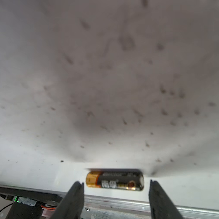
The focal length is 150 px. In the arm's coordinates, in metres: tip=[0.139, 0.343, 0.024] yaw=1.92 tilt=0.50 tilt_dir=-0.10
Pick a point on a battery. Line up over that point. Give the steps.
Battery: at (114, 181)
Going straight down, the gripper lands at: (115, 182)
Error right in the picture ≈ -0.001 m
Error up in the picture ≈ -0.001 m
Picture right, in the arm's axes = (cos(yaw), sin(yaw)) = (cos(1.92), sin(1.92)) = (-0.342, 0.940)
Picture up, in the arm's axes = (-sin(yaw), cos(yaw)) = (-0.940, -0.342)
Move = error right × picture right + error up × picture up = -0.001 × (-0.342, 0.940) + (-0.001) × (-0.940, -0.342) = (0.001, -0.001) m
Goal = tip + move = (0.139, 0.343) + (0.001, -0.001) = (0.140, 0.342) m
Distance to move = √(0.001² + (-0.001)²) = 0.001 m
Lined up before the move (within 0.02 m)? 0.001 < 0.02, so yes
